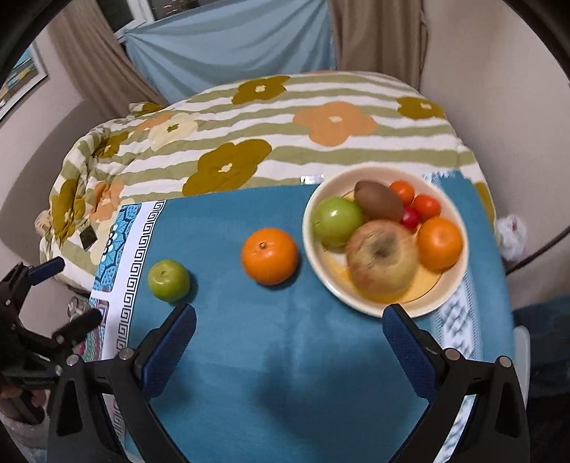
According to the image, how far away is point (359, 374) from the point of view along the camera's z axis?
18.0 centimetres

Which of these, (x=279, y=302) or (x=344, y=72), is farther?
(x=344, y=72)

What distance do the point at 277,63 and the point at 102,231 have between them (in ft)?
4.386

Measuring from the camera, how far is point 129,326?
9.47 inches

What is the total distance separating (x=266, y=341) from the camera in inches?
8.41

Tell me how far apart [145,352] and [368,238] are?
181mm

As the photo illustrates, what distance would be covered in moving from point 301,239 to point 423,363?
216 millimetres

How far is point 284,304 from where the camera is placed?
23.3 cm

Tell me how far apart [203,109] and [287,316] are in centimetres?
104.5

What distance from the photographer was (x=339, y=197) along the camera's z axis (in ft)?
0.750

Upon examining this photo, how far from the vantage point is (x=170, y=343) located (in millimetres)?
76

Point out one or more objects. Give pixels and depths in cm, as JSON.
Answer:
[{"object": "blotchy yellow-red apple", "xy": [381, 262], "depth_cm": 17.6}, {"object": "brown kiwi", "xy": [378, 200], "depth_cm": 20.7}, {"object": "larger green apple", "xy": [336, 220], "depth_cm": 21.9}, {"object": "cream-coloured ceramic bowl", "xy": [363, 304], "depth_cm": 18.6}, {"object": "loose round orange mandarin", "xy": [269, 256], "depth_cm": 21.6}]

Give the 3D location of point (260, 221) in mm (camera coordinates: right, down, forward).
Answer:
(-33, -13, 298)

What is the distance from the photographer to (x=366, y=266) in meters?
0.179

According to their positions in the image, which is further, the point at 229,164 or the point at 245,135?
the point at 245,135

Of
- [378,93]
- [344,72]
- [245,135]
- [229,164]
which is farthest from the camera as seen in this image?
[344,72]

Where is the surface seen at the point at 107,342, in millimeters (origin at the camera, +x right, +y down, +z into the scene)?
(-275, 165, 228)

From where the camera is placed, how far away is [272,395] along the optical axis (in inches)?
7.13
